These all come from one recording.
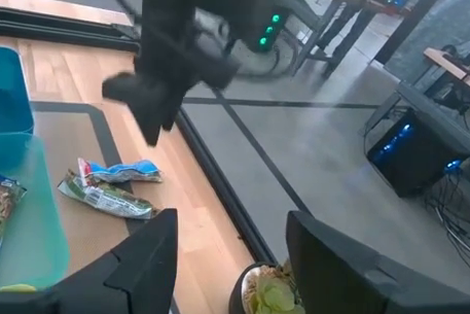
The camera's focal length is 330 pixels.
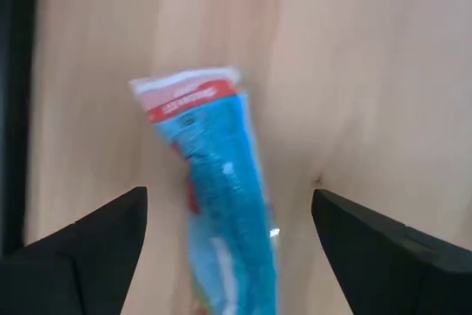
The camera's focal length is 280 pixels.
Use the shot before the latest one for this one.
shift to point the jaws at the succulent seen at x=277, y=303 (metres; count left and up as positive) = -0.071, -0.196
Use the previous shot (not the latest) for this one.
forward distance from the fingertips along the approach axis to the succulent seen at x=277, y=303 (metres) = 0.180
